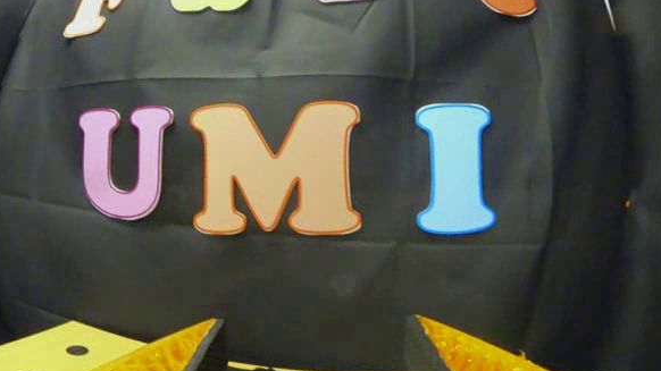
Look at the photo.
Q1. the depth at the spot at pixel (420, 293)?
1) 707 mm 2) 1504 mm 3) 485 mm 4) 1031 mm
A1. 1

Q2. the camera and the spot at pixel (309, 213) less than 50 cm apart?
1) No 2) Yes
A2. 1

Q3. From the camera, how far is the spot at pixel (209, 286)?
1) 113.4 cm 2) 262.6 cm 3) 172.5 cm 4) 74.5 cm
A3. 4

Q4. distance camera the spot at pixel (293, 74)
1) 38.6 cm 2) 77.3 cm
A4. 2

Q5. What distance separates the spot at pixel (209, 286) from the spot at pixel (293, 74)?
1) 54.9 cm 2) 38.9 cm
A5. 1

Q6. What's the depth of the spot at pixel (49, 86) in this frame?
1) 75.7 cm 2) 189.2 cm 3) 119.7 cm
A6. 1

